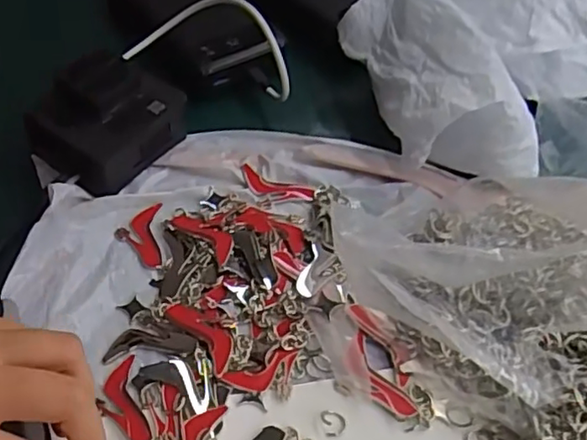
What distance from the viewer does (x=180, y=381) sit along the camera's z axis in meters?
0.280

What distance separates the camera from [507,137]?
358mm

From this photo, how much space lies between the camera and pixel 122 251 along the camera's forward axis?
330 mm

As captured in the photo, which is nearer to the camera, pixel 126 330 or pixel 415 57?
pixel 126 330

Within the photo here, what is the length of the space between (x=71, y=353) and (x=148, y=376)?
59mm

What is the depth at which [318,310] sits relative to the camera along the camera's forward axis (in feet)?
1.037

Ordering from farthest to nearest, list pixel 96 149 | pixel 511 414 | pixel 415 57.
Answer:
pixel 415 57
pixel 96 149
pixel 511 414

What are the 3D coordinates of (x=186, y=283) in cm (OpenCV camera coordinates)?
(-5.7, 3.4, 31.8)

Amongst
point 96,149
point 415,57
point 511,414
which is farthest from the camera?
point 415,57

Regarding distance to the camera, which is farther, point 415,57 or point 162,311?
point 415,57

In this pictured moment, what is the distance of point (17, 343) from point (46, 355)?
13mm

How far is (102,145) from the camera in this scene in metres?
0.340

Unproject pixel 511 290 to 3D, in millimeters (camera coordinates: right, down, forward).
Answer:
(97, 36, 317)

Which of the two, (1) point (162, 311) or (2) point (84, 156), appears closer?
(1) point (162, 311)

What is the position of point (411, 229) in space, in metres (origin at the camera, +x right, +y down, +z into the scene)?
(0.063, 0.008, 0.374)

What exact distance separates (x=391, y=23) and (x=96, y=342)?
264mm

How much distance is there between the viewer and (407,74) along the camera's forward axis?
388mm

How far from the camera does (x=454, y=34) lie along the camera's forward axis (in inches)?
15.07

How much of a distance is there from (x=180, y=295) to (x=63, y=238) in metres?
0.073

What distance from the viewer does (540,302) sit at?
312 mm

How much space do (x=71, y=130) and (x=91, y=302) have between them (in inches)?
4.21

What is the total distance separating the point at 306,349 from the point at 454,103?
14.7cm

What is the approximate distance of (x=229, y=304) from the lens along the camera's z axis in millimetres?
312
